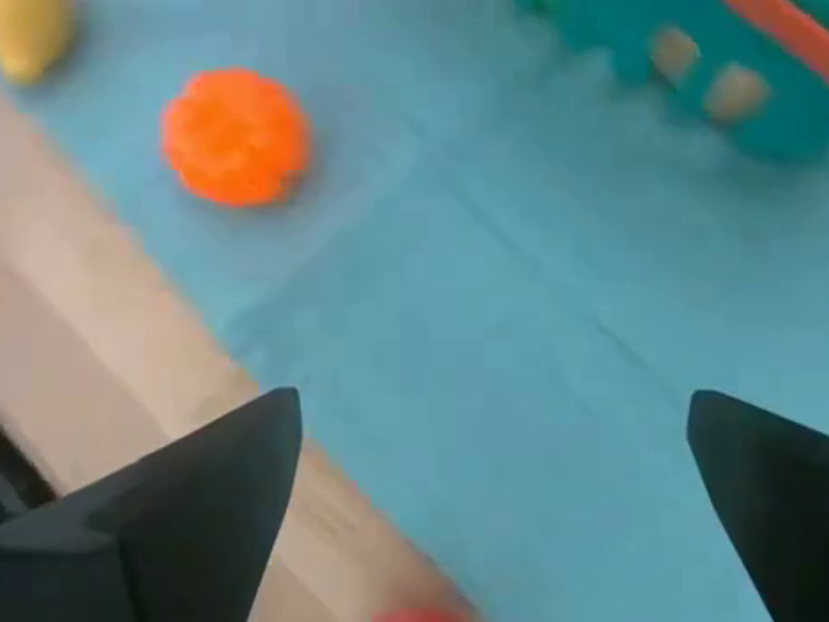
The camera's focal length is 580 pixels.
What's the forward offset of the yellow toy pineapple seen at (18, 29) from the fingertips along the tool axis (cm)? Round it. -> 16 cm
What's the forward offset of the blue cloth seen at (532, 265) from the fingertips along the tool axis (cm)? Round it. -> 12 cm
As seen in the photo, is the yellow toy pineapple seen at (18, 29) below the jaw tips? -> No
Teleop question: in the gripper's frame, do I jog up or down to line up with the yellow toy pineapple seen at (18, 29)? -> Up
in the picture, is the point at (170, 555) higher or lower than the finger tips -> Lower
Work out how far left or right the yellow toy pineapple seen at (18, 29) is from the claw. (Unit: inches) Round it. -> Left: 7 in
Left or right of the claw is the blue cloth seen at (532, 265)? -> Right
